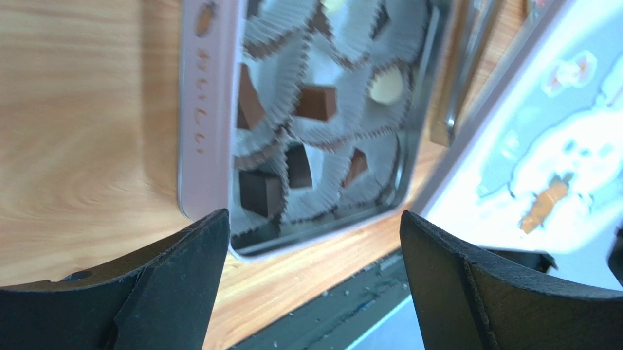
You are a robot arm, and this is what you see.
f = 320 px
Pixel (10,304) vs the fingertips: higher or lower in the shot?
Lower
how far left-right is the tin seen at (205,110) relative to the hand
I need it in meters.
Left: 0.056 m
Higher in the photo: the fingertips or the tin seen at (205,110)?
The tin seen at (205,110)
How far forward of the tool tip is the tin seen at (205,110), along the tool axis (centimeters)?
~4.9 cm
